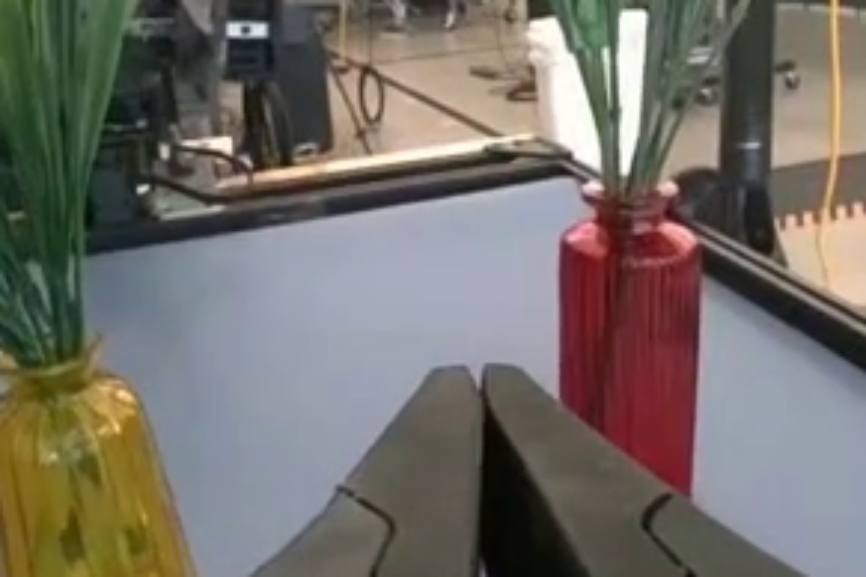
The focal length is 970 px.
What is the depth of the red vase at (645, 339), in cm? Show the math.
True size ≈ 5.0 cm
Edge pixels: (561, 336), (698, 341)
Size in pixels = √((698 - 561)² + (341 - 336)²) = 137 px
Depth = focal length · true size / size in pixels = 970 · 5.0 / 137 = 35.4 cm
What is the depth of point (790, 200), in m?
3.38
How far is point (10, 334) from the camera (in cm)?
29.9
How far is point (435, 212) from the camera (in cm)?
76.5
